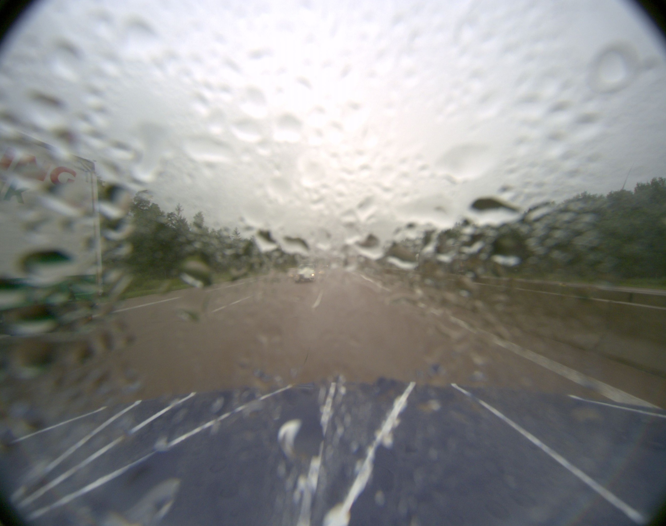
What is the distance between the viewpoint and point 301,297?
11719mm

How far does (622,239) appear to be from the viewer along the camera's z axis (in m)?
35.4

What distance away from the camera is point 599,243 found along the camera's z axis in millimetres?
37797

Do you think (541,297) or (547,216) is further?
(547,216)

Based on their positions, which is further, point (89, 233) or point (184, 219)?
point (184, 219)

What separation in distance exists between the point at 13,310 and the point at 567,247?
227 ft

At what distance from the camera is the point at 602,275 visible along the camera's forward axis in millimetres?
38638

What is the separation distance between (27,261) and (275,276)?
27.4 m

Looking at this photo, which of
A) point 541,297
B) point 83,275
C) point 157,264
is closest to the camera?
point 83,275

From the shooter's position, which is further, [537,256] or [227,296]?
[537,256]

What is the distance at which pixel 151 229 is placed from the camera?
35.1m

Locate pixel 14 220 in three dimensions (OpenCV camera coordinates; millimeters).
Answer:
(-5428, -770, 3970)

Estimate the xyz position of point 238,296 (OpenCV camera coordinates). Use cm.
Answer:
(-523, 166, 1274)

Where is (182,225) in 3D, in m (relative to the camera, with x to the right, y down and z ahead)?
(-25.92, -6.90, 39.84)

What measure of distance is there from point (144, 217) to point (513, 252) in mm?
78192

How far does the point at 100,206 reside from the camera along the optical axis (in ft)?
17.9

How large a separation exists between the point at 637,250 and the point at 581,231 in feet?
31.7

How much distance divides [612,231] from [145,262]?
71.4m

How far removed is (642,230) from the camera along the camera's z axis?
37214 millimetres

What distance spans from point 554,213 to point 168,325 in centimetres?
7506

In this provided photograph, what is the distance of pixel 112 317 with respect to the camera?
8210 mm

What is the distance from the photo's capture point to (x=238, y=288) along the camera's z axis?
16.9m

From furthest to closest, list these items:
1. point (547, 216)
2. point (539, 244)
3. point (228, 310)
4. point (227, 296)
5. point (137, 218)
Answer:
point (547, 216) > point (539, 244) > point (137, 218) > point (227, 296) > point (228, 310)
